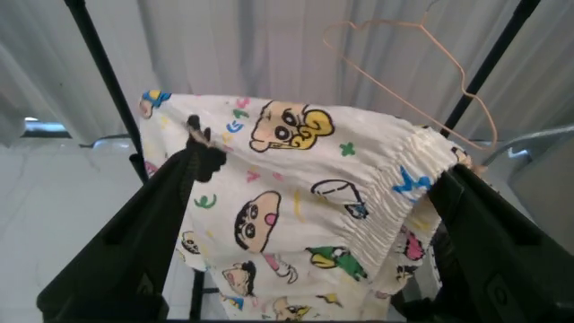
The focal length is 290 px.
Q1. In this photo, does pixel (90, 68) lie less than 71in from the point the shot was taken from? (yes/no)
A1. Yes.

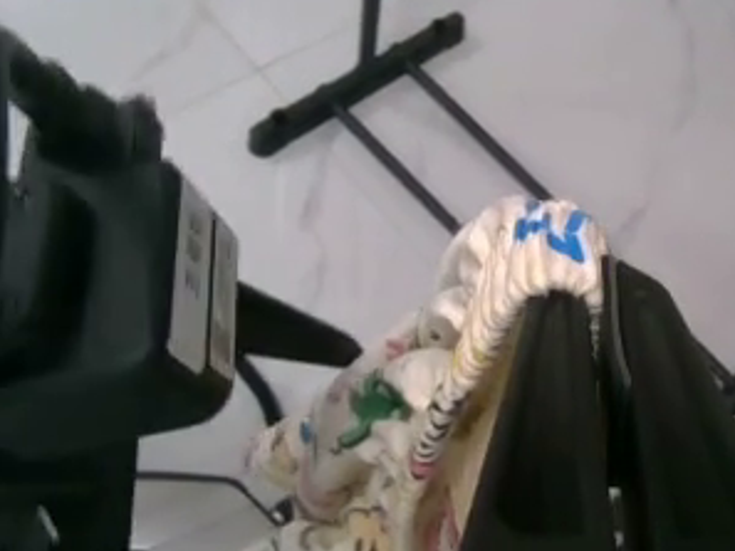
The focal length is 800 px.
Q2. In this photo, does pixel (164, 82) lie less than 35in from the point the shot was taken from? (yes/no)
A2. No.

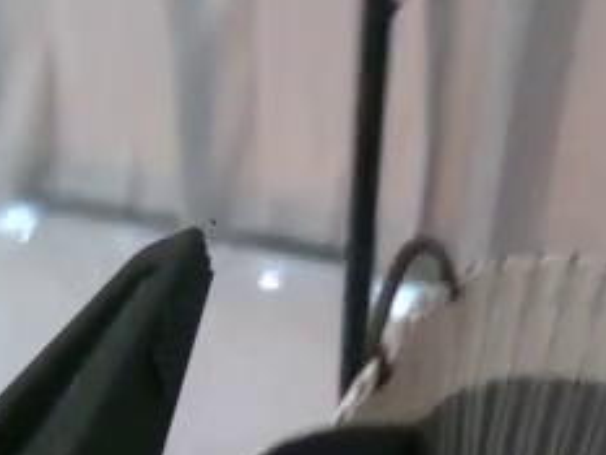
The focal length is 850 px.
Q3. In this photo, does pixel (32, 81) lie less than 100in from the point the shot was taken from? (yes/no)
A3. Yes.

